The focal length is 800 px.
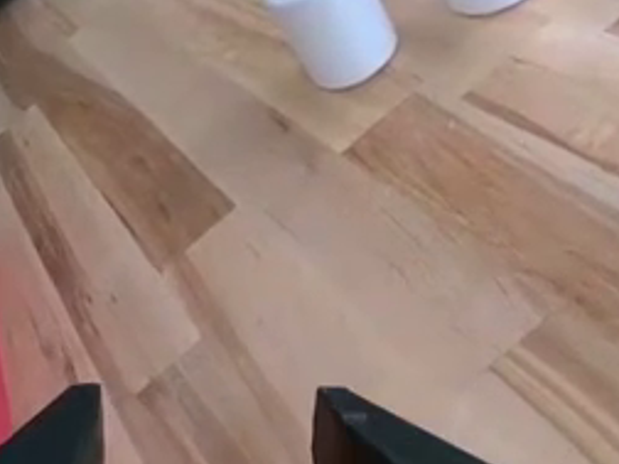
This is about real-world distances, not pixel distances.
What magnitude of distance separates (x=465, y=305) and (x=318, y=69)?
0.472 ft

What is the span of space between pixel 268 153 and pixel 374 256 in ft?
0.296

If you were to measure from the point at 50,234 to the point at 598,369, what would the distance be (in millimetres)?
272

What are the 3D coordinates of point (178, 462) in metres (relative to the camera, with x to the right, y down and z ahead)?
(-0.045, 0.080, 0.269)

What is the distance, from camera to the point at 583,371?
23.3 cm

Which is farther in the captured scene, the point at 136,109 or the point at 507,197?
the point at 136,109

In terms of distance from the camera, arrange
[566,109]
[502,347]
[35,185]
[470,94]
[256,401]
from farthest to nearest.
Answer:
[35,185] → [470,94] → [566,109] → [256,401] → [502,347]

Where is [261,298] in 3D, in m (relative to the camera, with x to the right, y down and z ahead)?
(-0.019, 0.025, 0.303)

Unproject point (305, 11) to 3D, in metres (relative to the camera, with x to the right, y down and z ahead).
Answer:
(-0.003, -0.091, 0.341)

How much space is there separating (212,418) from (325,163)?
119 mm

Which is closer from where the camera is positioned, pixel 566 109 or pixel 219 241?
pixel 566 109

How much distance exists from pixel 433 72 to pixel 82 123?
0.713ft

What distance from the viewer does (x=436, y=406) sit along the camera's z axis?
0.244 m

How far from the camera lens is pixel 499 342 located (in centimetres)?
24.9

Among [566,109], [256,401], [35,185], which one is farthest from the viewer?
[35,185]

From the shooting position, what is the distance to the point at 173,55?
46.2 cm

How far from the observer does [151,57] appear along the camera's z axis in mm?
474

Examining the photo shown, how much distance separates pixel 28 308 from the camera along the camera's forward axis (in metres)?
0.367

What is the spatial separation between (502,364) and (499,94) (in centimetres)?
11.6

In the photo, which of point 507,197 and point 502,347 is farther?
point 507,197

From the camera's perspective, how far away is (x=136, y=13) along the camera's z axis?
52.4cm

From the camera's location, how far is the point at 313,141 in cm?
35.0

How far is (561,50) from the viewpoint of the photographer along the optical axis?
1.044 ft
